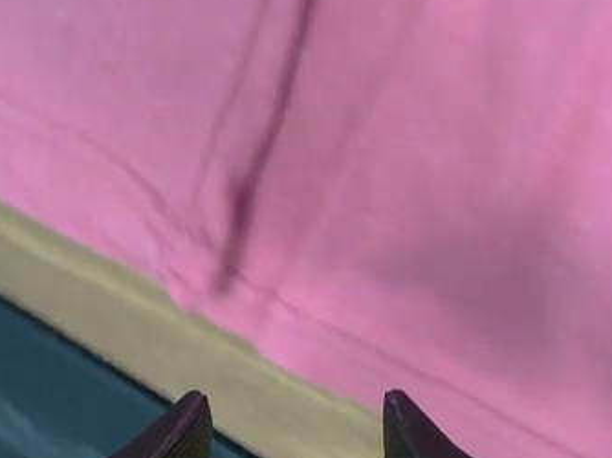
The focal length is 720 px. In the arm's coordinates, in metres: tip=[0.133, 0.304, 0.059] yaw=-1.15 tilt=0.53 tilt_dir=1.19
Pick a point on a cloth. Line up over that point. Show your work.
Cloth: at (526, 149)
Spot straight below the gripper: (369, 304)
Gap right in the image ~ 0.035 m
Gap up in the image ~ 0.044 m
Image right, in the arm's axes = (cos(yaw), sin(yaw)) = (cos(-1.15), sin(-1.15)) = (0.408, -0.913)
Image up, in the arm's axes = (-sin(yaw), cos(yaw)) = (0.913, 0.408)
Move = gap right * image right + gap up * image up = 0.035 * (0.408, -0.913) + 0.044 * (0.913, 0.408) = (0.054, -0.014) m
New position = tip + move = (0.133, 0.304) + (0.054, -0.014) = (0.187, 0.290) m
Distance to move = sqrt(0.054**2 + (-0.014)**2) = 0.056 m
Already lined up (within 0.02 m)? 0.056 >= 0.02, so no
